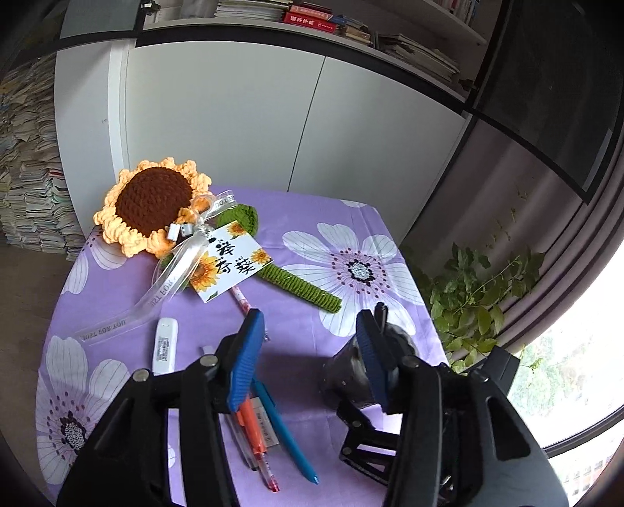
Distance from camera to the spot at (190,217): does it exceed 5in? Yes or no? Yes
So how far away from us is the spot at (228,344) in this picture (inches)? 3.6
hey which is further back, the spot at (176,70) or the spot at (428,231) spot at (428,231)
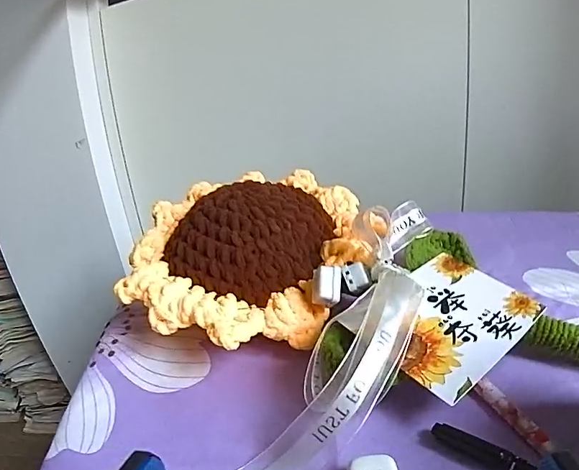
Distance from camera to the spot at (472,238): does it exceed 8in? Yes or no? Yes
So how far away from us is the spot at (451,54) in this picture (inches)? 22.6
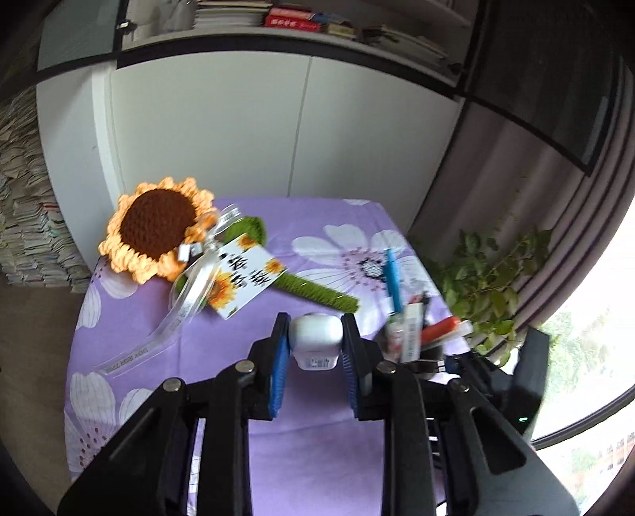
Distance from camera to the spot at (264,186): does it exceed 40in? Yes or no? No
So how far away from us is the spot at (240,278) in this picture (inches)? 11.8
